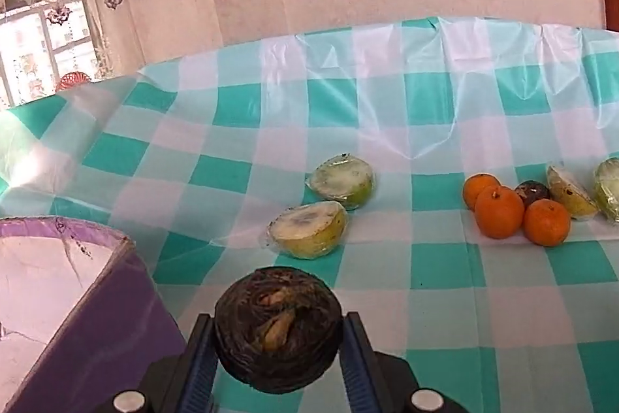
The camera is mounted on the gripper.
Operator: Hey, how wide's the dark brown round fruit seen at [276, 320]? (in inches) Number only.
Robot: 1.4
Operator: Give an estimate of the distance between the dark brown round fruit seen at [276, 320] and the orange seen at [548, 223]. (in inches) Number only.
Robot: 10.3
